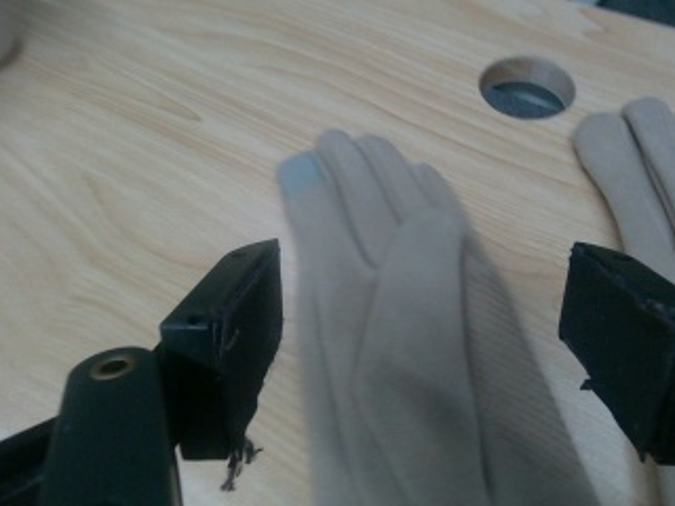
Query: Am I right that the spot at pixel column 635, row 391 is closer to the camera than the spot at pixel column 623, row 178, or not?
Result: Yes.
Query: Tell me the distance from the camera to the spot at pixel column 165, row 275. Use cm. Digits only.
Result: 20.3
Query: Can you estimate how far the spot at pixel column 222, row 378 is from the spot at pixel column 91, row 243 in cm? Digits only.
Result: 17.5
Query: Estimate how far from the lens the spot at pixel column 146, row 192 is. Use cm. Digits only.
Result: 22.9
